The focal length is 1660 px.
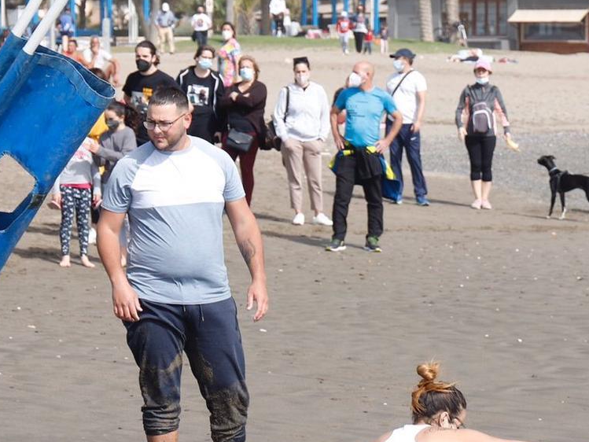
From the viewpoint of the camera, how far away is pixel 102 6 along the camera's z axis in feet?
188

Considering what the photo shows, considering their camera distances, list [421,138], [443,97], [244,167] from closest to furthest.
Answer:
[244,167] → [421,138] → [443,97]

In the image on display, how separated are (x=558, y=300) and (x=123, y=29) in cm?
6326

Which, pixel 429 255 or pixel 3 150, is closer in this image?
pixel 3 150

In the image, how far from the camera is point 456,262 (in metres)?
14.8

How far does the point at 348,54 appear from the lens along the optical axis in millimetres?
42165

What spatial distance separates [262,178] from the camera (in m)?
20.2

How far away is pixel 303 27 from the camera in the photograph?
208ft

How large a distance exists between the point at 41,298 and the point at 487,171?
7.17 m

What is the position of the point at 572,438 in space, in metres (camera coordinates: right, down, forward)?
(1.44, 1.13, 8.63)

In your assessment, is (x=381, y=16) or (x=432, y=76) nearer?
(x=432, y=76)

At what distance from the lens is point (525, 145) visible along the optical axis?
26347 millimetres

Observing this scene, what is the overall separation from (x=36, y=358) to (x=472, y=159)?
878 centimetres

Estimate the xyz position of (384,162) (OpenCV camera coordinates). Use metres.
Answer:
(0.83, -0.54, 15.32)

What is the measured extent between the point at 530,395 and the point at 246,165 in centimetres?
662

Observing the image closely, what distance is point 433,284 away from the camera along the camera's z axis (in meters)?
13.7

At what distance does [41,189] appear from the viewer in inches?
249

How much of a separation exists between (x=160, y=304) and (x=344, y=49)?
37.7 metres

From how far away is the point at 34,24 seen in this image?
646 cm

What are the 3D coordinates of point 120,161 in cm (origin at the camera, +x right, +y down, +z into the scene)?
(-69, -24, 670)

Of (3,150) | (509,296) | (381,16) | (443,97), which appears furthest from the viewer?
(381,16)

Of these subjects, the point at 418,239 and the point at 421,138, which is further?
the point at 421,138

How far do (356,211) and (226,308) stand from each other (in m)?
11.4
